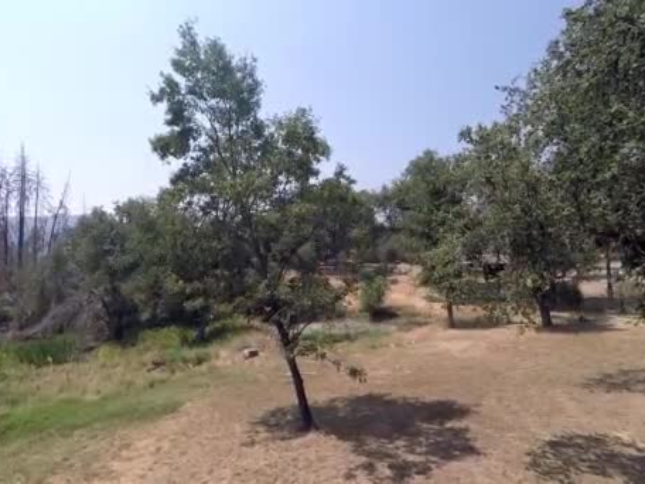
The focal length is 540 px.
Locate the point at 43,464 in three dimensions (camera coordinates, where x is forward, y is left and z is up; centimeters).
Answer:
(762, 396, -316)

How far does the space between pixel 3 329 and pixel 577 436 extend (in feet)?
98.6

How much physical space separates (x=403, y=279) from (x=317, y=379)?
19629 millimetres

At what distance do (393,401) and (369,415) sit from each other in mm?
927

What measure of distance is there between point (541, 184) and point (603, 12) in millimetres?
2414

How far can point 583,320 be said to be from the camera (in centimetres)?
1704

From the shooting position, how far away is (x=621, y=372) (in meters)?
10.7

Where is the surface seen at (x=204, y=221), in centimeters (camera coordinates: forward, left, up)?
(755, 166, 29)

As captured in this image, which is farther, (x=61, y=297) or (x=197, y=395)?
(x=61, y=297)

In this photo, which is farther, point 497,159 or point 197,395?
point 197,395

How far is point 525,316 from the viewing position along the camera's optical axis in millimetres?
8101

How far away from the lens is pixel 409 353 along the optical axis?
560 inches

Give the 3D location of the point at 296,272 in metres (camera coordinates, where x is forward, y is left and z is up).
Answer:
(7.94, 0.39, -0.45)

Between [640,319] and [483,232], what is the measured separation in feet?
9.76

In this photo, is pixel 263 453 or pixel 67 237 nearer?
pixel 263 453

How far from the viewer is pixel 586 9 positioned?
7486 mm

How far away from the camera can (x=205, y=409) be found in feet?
31.8

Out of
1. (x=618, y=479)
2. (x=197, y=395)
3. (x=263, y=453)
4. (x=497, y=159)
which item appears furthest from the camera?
(x=197, y=395)

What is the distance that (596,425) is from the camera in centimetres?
778

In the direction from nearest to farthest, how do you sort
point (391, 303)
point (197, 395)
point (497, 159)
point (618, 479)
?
1. point (618, 479)
2. point (497, 159)
3. point (197, 395)
4. point (391, 303)

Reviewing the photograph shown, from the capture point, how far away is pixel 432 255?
1132 centimetres

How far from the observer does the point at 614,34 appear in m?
6.71

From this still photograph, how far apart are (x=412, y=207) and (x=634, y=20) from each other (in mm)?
14137
